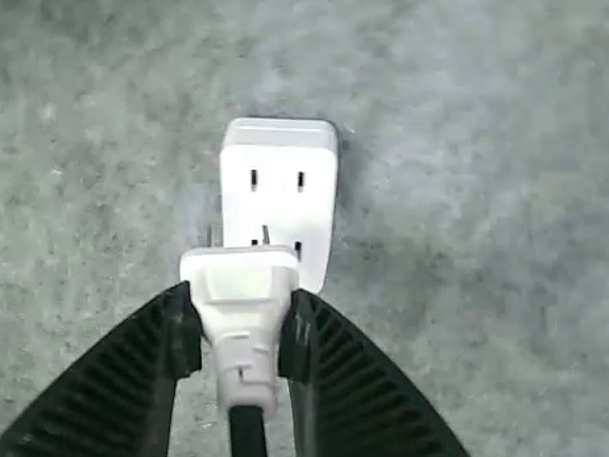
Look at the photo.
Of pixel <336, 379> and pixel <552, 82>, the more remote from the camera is pixel <552, 82>.
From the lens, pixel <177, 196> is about 0.187 m away.
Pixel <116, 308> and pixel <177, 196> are 0.053 m apart.
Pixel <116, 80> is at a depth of 0.167 m.
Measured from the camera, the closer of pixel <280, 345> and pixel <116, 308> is pixel <280, 345>.
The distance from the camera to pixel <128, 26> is 0.159 m.
